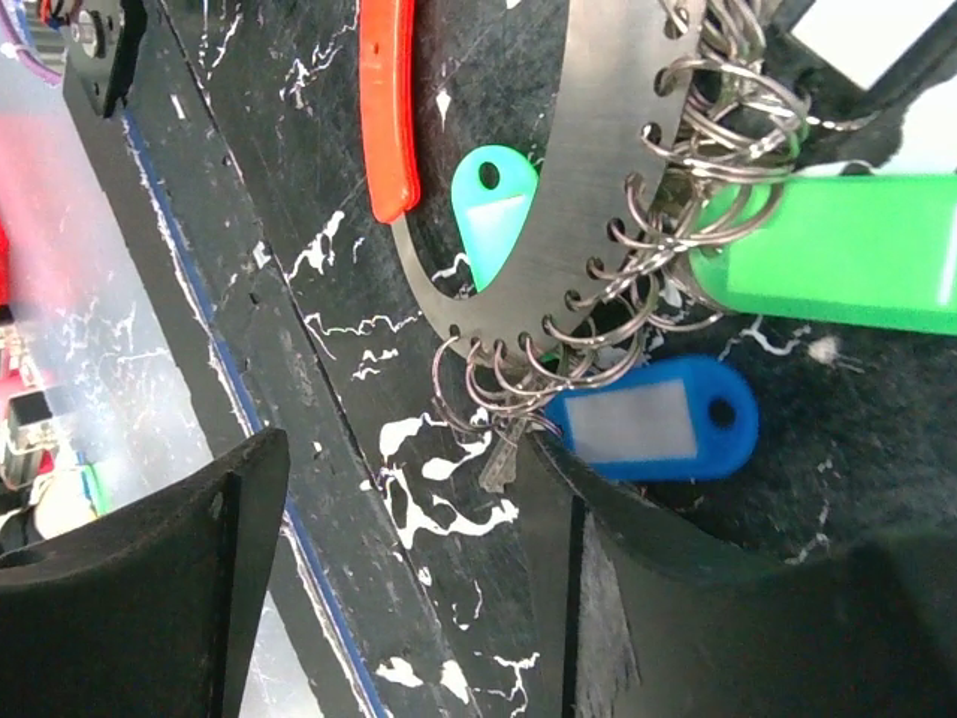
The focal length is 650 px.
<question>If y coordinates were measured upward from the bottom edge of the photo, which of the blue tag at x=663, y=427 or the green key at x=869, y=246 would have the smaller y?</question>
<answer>the blue tag</answer>
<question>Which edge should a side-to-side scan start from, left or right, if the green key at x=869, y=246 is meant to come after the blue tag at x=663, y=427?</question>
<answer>left</answer>
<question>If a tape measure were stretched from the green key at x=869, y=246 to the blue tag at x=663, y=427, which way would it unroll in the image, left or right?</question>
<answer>left</answer>
